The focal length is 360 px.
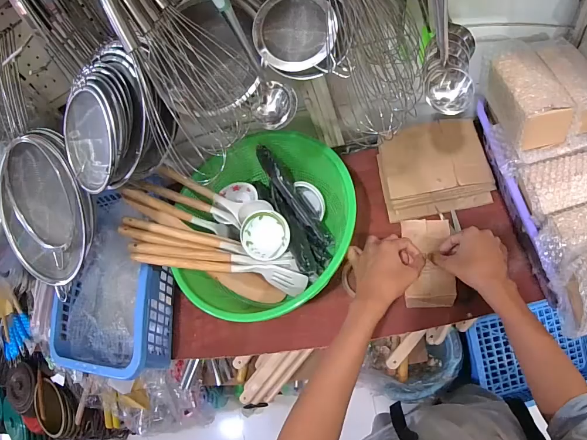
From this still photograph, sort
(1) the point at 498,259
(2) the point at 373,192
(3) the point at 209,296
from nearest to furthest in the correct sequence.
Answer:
(1) the point at 498,259, (3) the point at 209,296, (2) the point at 373,192

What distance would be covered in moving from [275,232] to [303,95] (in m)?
0.249

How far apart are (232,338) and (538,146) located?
2.089 feet

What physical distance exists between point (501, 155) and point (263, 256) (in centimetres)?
43.9

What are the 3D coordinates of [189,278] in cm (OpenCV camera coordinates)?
(-18.6, 10.0, 61.1)

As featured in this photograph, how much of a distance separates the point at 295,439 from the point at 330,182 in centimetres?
43.7

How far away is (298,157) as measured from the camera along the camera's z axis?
683 millimetres

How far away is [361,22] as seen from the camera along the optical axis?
17.80 inches

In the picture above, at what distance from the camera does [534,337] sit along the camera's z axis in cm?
35.7

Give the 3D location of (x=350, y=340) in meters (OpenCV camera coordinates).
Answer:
(0.064, 0.146, 0.419)

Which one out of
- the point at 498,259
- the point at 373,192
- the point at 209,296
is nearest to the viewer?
the point at 498,259

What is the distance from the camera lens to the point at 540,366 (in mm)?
342

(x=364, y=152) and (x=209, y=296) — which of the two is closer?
(x=209, y=296)

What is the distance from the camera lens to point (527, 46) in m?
0.435

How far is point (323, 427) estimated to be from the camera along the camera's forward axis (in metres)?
0.364

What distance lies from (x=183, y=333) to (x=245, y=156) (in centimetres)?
37.9

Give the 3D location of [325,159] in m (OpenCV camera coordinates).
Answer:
(0.055, -0.106, 0.628)

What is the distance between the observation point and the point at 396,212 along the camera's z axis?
66.6 cm

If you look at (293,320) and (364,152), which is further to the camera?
(364,152)

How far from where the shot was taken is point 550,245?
0.389 m

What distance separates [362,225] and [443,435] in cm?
43.9

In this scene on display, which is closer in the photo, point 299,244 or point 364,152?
point 299,244

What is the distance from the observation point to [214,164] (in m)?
0.721
